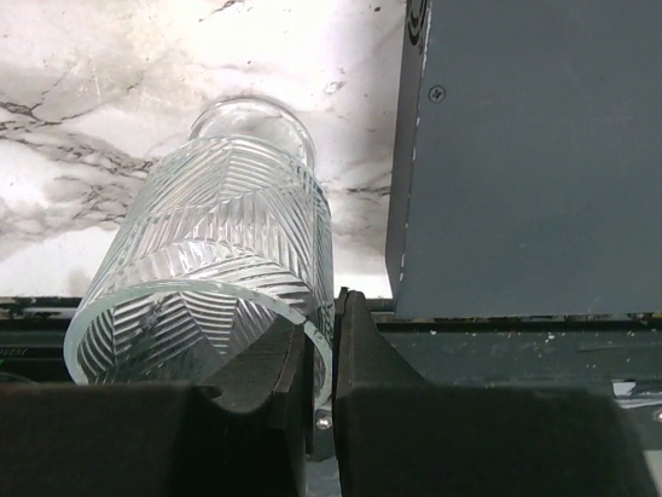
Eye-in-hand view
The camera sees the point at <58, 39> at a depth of 18.4 cm.
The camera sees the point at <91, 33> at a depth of 18.3 cm.
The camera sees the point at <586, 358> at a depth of 29.2 cm.
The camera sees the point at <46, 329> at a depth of 26.7 cm.
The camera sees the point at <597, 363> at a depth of 29.5 cm.
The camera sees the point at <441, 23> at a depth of 14.4 cm.
